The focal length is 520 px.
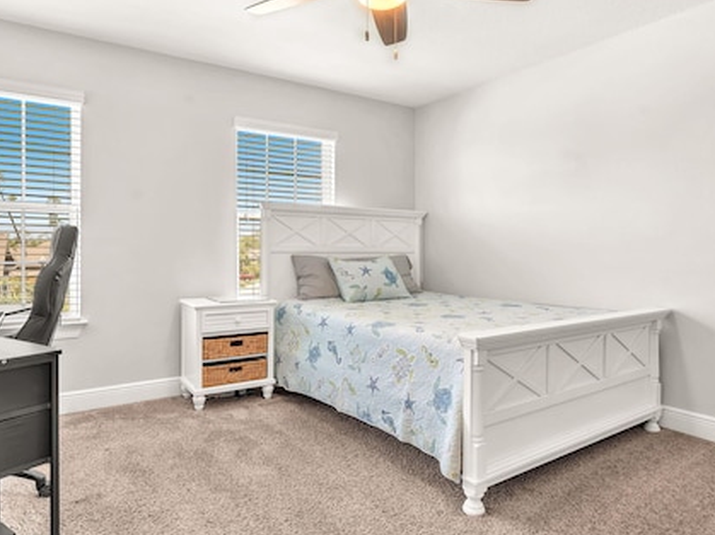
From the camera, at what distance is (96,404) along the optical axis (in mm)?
3441

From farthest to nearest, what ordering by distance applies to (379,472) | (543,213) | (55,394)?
(543,213) → (379,472) → (55,394)

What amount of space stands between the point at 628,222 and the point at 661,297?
1.65 ft

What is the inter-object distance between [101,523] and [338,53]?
10.1ft

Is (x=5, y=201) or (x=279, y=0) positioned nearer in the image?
(x=279, y=0)

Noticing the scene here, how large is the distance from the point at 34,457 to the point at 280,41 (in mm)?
2805

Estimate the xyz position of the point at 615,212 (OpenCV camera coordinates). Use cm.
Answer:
(168, -36, 337)

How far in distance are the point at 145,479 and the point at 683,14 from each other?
3830mm

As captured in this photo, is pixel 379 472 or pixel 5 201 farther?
pixel 5 201

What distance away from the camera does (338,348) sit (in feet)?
10.3

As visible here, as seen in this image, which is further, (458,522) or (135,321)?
(135,321)

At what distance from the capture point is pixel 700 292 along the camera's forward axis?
2.97 metres

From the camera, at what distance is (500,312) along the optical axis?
3.31m

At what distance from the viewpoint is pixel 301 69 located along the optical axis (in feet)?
12.8

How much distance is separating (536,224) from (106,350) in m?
3.15

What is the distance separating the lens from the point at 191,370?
358 cm

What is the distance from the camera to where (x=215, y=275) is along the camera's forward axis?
154 inches

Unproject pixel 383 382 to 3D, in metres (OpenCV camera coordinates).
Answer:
(0.13, 0.59, 2.70)

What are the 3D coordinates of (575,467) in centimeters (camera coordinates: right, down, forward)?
(107, 98, 259)

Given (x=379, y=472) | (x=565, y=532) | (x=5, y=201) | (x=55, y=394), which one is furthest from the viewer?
(x=5, y=201)

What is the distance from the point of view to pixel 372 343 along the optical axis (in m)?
2.82

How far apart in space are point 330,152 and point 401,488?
296cm

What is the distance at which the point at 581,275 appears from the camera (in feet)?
11.7
